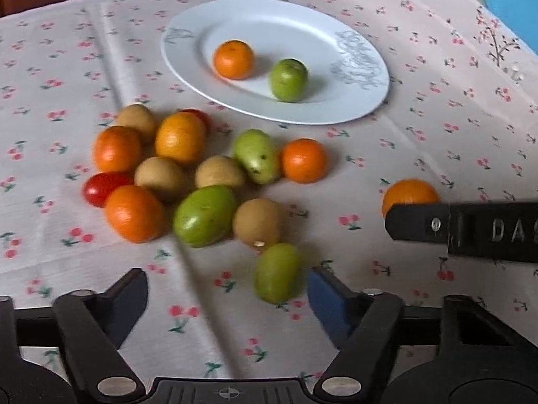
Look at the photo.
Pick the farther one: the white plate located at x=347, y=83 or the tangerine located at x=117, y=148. That would be the white plate.
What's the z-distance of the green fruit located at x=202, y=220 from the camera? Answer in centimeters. That's 19.2 cm.
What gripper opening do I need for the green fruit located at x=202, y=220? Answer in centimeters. Around 3.6 cm, I'd say.
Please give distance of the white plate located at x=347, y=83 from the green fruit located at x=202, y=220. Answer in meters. ~0.199 m
